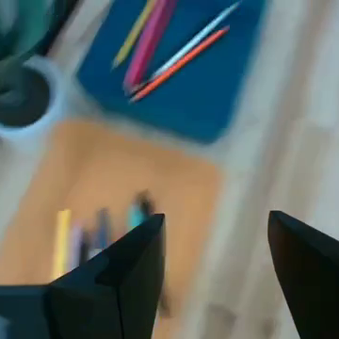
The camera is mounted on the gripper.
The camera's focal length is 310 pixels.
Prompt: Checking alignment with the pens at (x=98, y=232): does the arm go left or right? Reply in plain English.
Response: To center on the pens at (x=98, y=232), the arm must translate left.

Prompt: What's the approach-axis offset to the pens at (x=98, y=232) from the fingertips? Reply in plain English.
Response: The forward distance from the fingertips along the gripper's axis to the pens at (x=98, y=232) is 0.214 meters.

